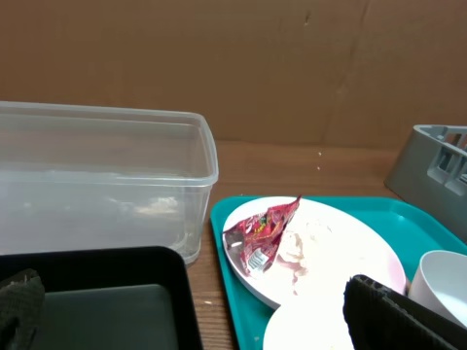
<question>Is the plate at (351, 252) most distant from the left or right edge of the photo?</question>
<answer>Left.</answer>
<question>If the plate at (351, 252) were slid sideways to the farther side edge of the photo, which edge would it reach, left or right?</question>
<answer>Left.</answer>
